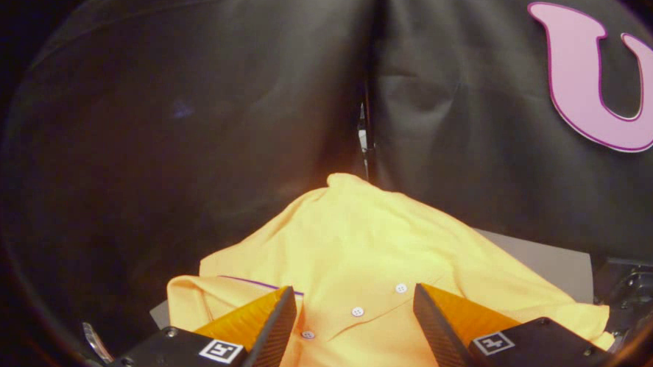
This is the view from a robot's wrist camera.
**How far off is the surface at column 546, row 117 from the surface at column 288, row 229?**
45.8 cm

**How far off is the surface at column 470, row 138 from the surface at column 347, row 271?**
39.7 cm

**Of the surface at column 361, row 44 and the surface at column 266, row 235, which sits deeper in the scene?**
the surface at column 361, row 44

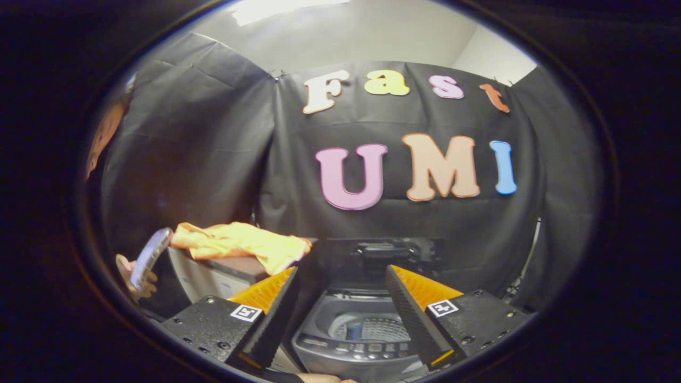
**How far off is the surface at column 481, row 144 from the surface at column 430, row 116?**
27.1 cm

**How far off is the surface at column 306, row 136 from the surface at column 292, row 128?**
11.8 cm

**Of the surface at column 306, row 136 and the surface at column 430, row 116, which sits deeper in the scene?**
the surface at column 306, row 136

